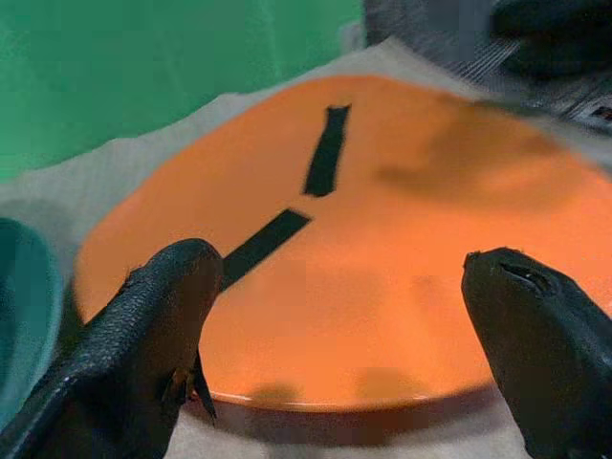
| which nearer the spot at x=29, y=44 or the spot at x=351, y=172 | spot at x=351, y=172 |
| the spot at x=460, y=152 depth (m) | 0.197 |
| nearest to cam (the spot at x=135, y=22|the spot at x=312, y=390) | spot at x=312, y=390 |
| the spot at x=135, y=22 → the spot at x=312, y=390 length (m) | 0.269 |
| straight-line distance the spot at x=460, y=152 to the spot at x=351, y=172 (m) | 0.056 |
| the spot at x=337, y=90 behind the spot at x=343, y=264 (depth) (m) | 0.101 |
